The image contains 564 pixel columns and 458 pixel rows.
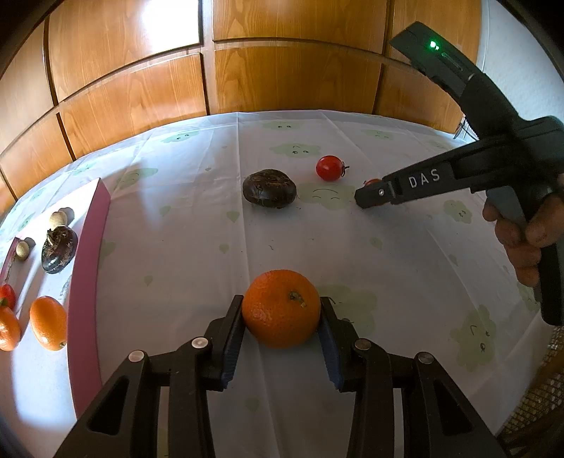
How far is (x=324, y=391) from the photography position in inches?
3.60

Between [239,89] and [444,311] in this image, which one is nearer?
[444,311]

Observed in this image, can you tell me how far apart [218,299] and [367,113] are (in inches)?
20.73

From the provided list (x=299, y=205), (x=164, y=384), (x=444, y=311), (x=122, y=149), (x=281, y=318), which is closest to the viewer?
(x=164, y=384)

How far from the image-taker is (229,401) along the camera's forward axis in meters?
0.086

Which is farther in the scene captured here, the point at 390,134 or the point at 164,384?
the point at 390,134

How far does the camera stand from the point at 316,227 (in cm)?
17.0

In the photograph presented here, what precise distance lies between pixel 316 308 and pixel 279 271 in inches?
0.99

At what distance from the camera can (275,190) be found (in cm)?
16.2

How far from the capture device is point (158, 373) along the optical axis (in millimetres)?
60

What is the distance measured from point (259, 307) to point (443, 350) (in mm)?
125

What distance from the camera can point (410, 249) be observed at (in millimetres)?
158

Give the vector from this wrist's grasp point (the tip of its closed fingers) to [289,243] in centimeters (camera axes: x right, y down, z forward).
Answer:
(0.7, -3.6, 2.6)

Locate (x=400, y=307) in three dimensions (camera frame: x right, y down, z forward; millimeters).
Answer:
(80, 41, 124)

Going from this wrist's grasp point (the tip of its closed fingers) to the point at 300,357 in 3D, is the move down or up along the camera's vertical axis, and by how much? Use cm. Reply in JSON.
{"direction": "down", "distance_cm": 2.5}

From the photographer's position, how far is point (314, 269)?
143mm

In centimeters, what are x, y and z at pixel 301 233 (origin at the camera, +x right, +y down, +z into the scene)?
(1.6, -0.9, 16.4)

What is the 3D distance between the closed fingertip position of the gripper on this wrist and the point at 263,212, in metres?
0.078

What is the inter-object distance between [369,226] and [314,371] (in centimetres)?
12.4

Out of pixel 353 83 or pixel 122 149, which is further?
pixel 353 83

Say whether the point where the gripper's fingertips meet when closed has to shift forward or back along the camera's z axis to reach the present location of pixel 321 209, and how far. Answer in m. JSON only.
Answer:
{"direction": "forward", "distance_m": 0.054}

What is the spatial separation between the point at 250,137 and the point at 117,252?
230mm

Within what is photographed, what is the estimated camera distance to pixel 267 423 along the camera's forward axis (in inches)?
3.13

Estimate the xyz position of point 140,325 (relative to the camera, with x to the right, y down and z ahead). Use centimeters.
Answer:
(-8.7, 4.9, 10.7)

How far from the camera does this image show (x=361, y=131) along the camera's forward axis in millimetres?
328

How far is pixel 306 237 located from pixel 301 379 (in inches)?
3.92

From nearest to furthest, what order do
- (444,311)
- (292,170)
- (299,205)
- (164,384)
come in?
(164,384), (444,311), (299,205), (292,170)
